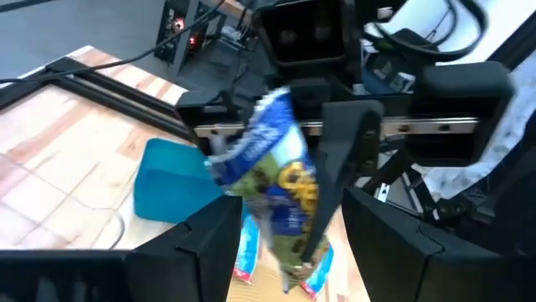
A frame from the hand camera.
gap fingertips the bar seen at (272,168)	0.9 inches
